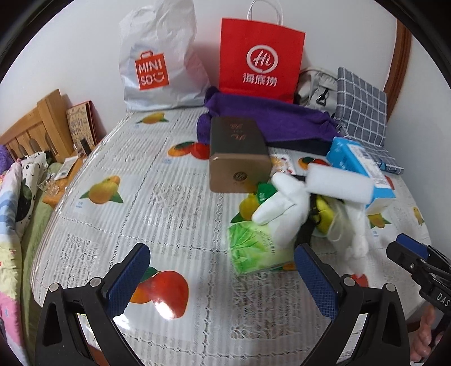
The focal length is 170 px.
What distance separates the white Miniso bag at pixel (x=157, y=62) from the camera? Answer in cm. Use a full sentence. The camera sees the white Miniso bag at pixel (x=157, y=62) at a depth of 29.2 centimeters.
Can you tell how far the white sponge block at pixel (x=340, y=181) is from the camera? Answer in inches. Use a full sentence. The distance from the camera to the white sponge block at pixel (x=340, y=181) is 6.1 inches.
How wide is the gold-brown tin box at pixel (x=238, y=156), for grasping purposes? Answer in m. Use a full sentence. To fit around the gold-brown tin box at pixel (x=238, y=156), the fingers should spread 0.075 meters.
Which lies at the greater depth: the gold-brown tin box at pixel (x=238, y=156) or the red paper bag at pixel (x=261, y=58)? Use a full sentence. As for the gold-brown tin box at pixel (x=238, y=156) and the red paper bag at pixel (x=261, y=58), the farther away is the red paper bag.
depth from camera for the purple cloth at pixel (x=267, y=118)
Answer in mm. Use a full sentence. The depth of the purple cloth at pixel (x=267, y=118) is 411 millimeters.
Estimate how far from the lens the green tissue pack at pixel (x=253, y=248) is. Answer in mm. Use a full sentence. The green tissue pack at pixel (x=253, y=248) appears at a camera distance of 170 millimeters.
